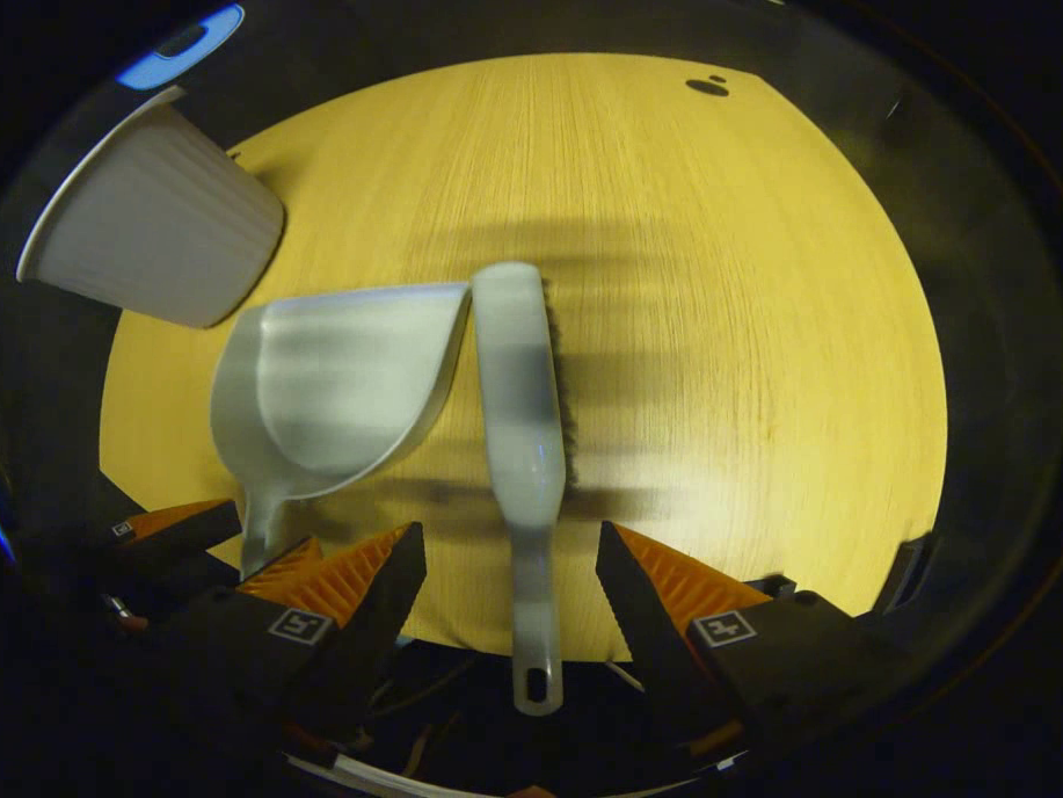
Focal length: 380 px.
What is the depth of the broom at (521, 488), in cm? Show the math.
Actual size: about 3.2 cm
Endpoints: (493, 492), (564, 484)
Apparent size = sqrt((564 - 493)^2 + (492 - 484)^2) = 71 px
Depth = focal length * actual size / apparent size = 380 * 3.2 / 71 = 17.1 cm
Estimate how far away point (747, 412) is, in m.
0.17
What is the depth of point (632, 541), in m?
0.12
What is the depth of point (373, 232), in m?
0.24
